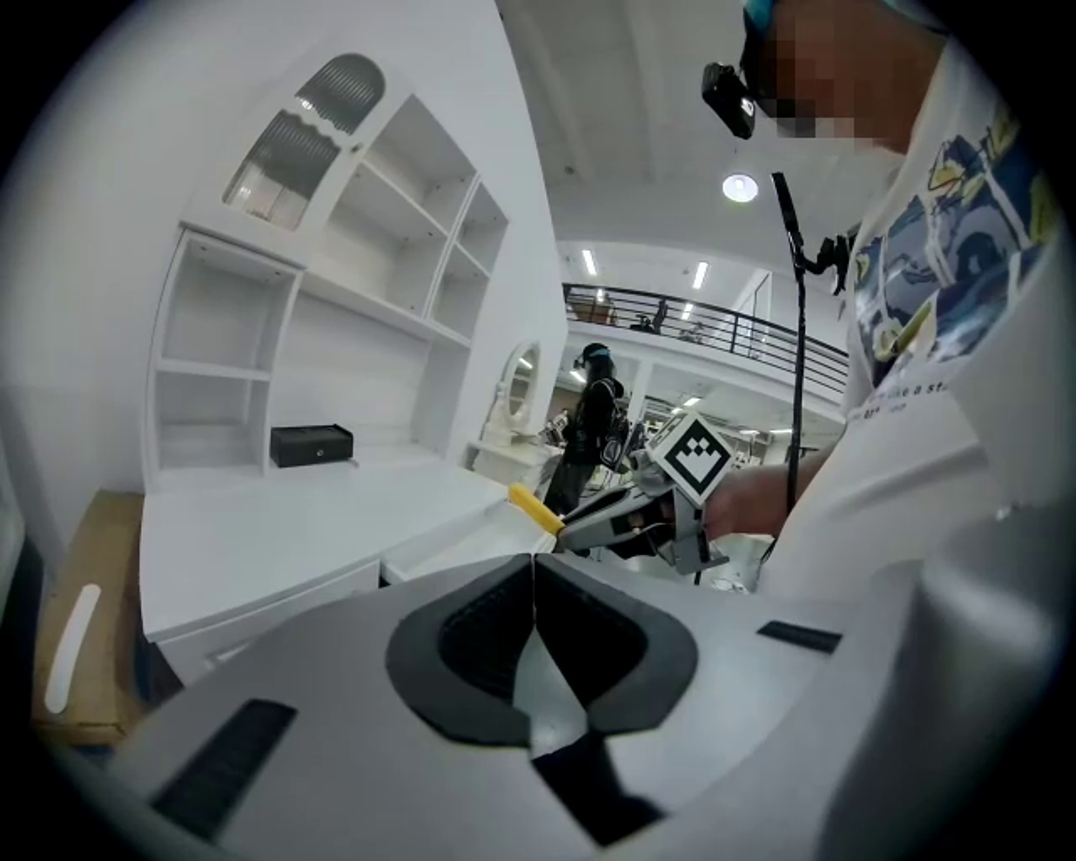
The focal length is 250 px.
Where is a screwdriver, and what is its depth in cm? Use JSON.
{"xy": [535, 508], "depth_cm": 26.1}
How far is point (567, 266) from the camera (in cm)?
431.9
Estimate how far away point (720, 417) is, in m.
4.845
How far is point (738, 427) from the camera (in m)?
4.701
